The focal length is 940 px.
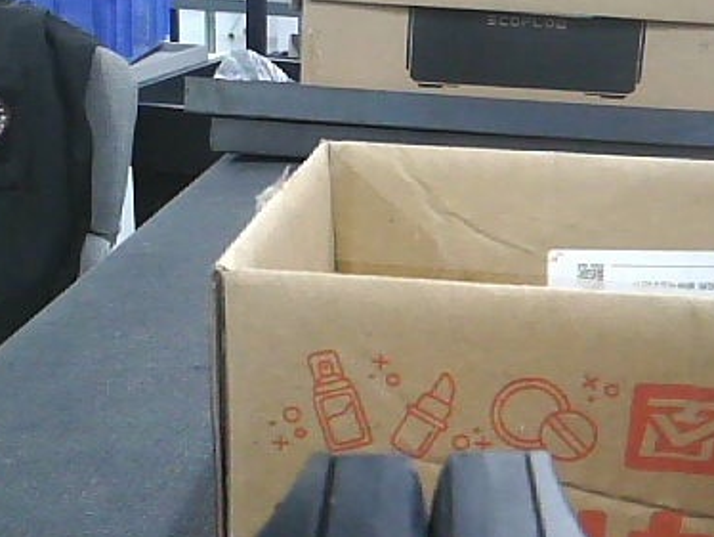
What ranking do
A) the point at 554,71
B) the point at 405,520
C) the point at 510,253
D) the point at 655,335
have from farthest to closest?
the point at 554,71 > the point at 510,253 > the point at 655,335 > the point at 405,520

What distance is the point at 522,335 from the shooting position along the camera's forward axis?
0.222 meters

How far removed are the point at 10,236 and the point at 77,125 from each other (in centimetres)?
16.5

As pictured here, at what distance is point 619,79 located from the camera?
977mm

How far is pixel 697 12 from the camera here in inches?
36.89

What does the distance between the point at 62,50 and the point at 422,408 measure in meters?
1.113

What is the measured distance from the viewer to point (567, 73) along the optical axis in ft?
3.210

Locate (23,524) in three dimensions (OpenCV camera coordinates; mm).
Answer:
(-132, 102, 390)

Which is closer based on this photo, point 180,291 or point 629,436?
point 629,436

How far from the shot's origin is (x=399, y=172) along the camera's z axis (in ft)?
1.238

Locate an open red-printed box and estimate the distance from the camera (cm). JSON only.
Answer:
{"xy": [588, 383], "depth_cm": 22.0}

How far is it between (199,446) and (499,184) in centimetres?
19.5

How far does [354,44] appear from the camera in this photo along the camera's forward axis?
3.270ft

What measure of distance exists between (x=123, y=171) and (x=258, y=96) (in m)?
0.398

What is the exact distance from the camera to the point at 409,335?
22.5 cm

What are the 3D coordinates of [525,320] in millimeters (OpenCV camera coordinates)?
(40, 12, 221)

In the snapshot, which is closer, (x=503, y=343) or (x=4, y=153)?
(x=503, y=343)

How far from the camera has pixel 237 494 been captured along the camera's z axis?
25.1 centimetres
